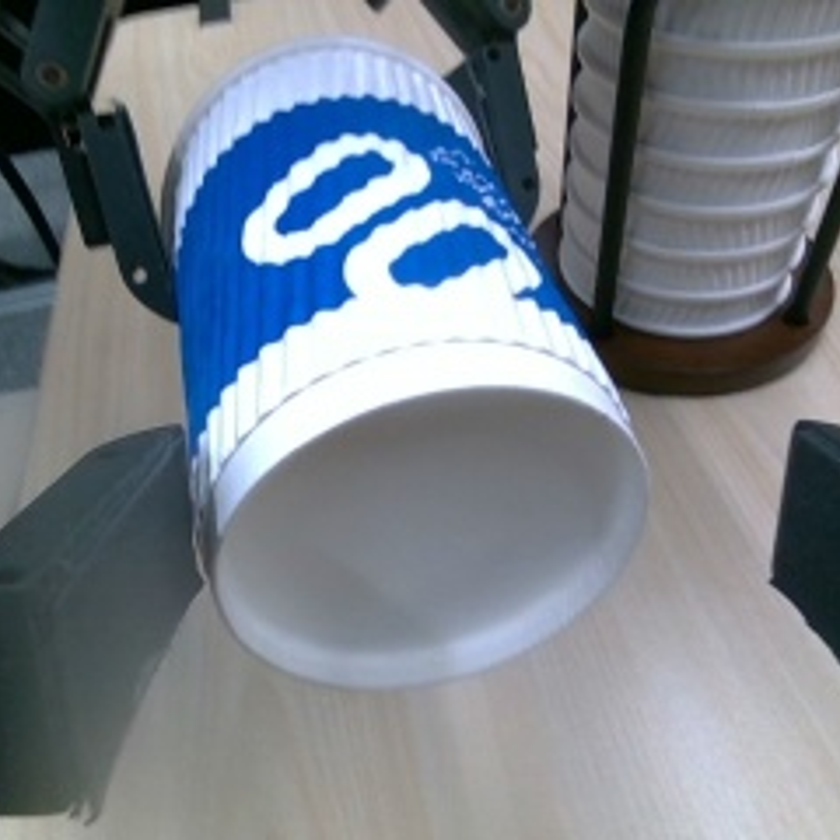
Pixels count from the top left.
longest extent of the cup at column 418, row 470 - 114 millimetres
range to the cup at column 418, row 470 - 96 millimetres
